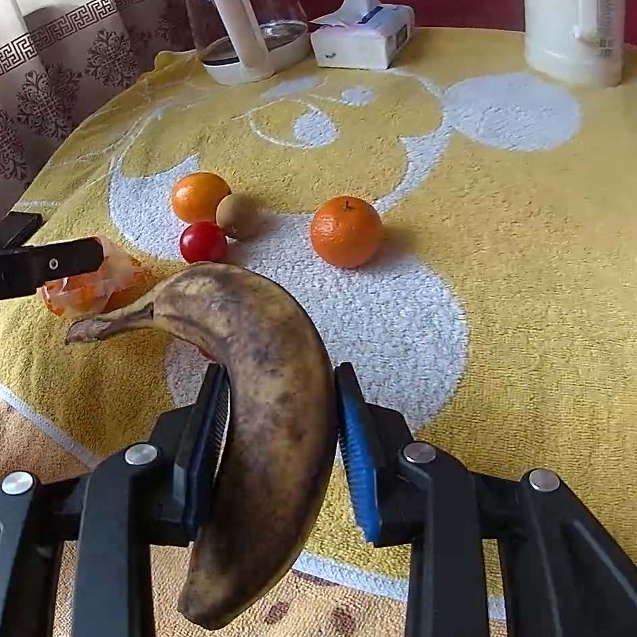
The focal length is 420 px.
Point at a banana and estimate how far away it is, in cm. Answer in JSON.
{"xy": [275, 468], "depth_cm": 8.7}
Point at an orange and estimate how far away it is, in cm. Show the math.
Location: (346, 227)
Edges: (314, 216), (378, 248)
Apparent span = sqrt((378 - 314)^2 + (248 - 216)^2) = 72 px
Physical span: about 3.8 cm
Depth = focal length * physical span / apparent span = 420 * 3.8 / 72 = 22.2 cm
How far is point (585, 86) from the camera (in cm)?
30.5
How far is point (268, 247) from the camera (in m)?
0.261
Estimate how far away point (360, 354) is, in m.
0.192
